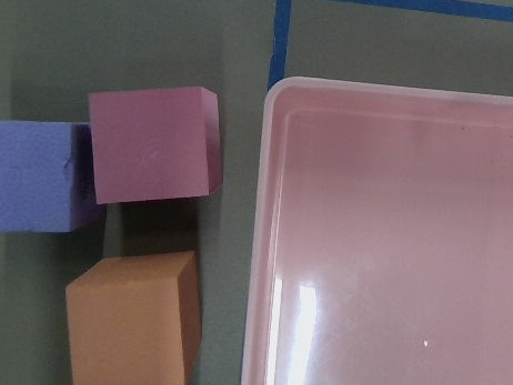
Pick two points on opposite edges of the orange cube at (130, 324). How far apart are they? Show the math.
Real span ≈ 7.5 cm
Edges: (69, 329), (199, 319)
Span in the image = √((199 - 69)² + (329 - 319)²) = 130 px
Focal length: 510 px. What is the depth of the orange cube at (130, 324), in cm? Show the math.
Distance from the camera = focal length × real span / span in the image = 510 × 7.5 / 130 = 29.4 cm
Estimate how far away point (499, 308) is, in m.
0.36
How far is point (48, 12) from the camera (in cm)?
32.4
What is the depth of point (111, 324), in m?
0.28
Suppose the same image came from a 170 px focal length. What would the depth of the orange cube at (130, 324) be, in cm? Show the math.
Distance from the camera = focal length × real span / span in the image = 170 × 7.5 / 130 = 9.8 cm
